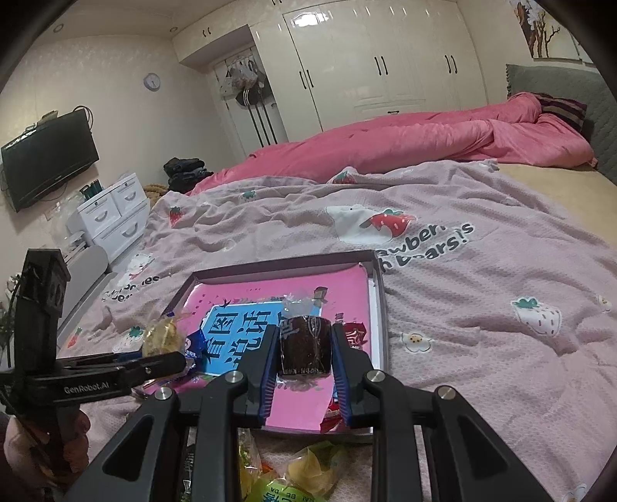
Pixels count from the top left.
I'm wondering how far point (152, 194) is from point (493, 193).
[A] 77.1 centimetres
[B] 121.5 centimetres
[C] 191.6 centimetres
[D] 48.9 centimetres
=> C
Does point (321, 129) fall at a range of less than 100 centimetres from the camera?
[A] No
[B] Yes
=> A
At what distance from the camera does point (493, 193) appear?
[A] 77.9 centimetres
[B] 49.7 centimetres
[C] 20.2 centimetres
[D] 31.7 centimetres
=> D
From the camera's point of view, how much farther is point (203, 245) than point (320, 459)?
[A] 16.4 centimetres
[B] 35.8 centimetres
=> B
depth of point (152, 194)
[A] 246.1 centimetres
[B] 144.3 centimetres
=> B
